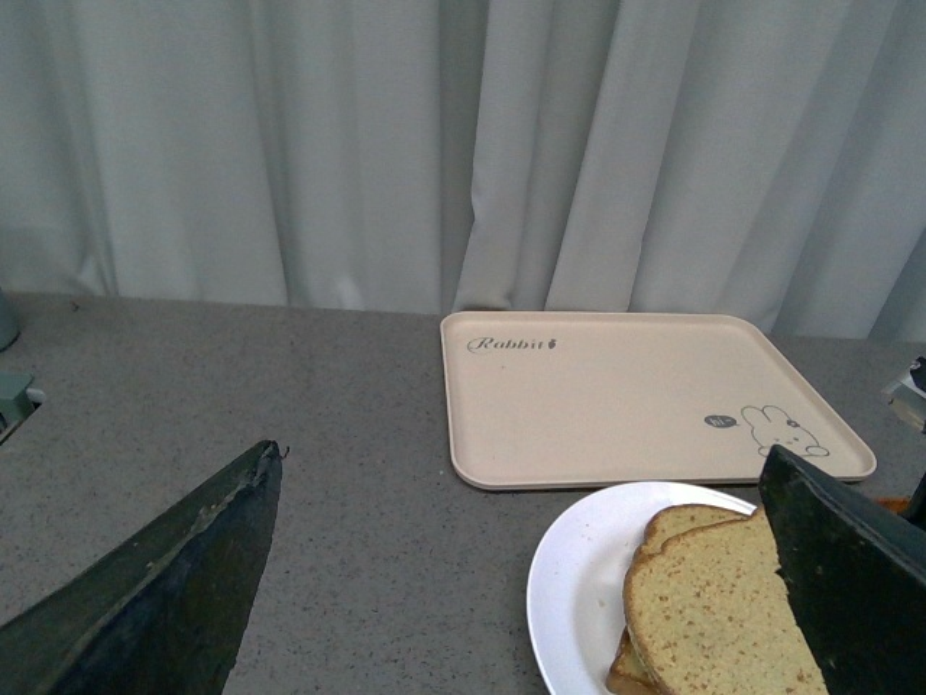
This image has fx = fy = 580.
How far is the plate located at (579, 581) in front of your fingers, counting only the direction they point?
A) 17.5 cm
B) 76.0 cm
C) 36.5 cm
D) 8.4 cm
A)
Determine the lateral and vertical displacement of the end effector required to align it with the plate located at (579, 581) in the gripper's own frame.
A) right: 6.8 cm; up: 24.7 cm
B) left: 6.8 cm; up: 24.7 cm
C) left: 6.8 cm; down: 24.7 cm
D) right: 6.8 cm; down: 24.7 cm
D)
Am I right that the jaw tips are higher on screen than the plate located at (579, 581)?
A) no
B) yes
B)
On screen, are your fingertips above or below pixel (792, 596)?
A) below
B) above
B)
